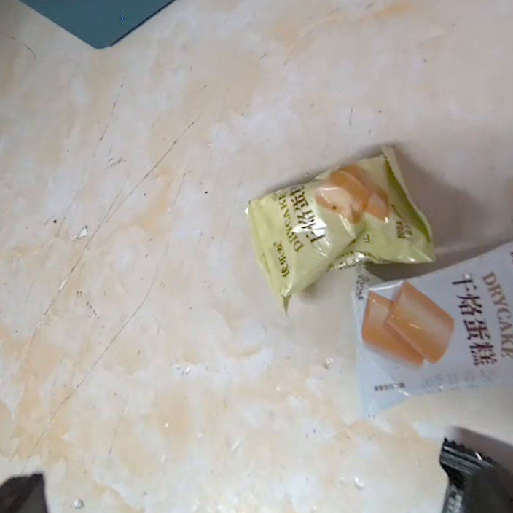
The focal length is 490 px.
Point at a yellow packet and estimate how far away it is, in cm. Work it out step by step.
Position in the image: (341, 220)
Opposite edges: (260, 264), (412, 202)
Span in pixels = √((412 − 260)² + (264 − 202)²) = 164 px
Real span ≈ 6.9 cm
Depth = focal length × real span / span in pixels = 490 × 6.9 / 164 = 20.6 cm
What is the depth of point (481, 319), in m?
0.171
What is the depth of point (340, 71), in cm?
23.6
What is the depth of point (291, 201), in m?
0.207
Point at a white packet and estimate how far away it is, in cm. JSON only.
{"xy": [487, 320], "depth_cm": 17.0}
